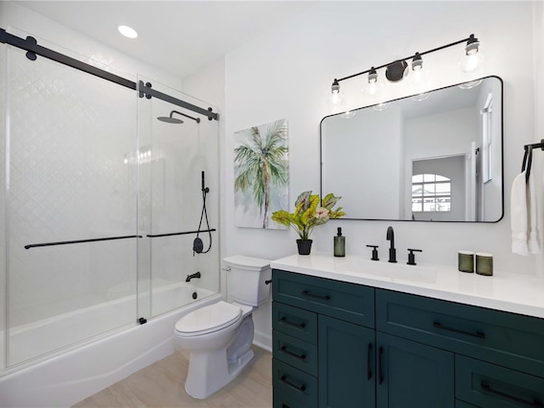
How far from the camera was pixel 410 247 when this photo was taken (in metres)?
1.53

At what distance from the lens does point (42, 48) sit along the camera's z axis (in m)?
1.86

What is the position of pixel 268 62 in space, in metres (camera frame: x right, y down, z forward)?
(-0.02, -1.26, 2.29)

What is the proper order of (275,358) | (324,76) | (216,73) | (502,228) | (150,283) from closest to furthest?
(502,228) → (275,358) → (324,76) → (150,283) → (216,73)

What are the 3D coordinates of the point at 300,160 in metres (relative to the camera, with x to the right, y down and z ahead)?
(0.24, -0.35, 2.06)

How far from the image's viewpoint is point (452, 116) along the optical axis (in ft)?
4.62

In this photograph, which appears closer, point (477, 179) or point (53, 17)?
point (477, 179)

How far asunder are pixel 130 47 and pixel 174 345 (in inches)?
114

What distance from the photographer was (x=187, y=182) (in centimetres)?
272

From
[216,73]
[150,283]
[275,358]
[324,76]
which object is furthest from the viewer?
[216,73]

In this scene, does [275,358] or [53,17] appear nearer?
[275,358]

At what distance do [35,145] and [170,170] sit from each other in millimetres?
1036

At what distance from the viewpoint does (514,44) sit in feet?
4.05

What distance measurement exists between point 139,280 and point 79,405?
866 mm

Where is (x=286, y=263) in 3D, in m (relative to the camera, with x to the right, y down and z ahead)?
(0.09, 0.36, 1.52)

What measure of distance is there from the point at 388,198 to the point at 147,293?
6.97 feet

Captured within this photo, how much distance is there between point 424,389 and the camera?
1.03 meters

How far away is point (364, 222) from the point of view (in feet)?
5.67

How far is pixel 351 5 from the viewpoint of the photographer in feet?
5.86

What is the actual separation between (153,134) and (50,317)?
1.76 meters

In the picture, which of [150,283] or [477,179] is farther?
[150,283]

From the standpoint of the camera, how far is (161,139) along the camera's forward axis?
247cm

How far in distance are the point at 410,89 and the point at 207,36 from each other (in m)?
1.89
